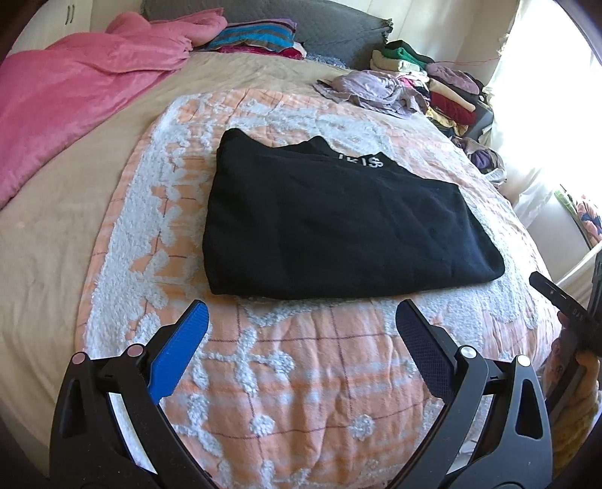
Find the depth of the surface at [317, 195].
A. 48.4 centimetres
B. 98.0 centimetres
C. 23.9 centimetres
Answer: C. 23.9 centimetres
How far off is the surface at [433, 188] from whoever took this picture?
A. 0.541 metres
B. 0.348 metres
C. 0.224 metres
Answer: B. 0.348 metres
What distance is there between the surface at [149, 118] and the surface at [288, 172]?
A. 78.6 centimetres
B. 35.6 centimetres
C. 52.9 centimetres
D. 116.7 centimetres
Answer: B. 35.6 centimetres
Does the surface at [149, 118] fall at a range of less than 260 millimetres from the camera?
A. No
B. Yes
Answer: A. No
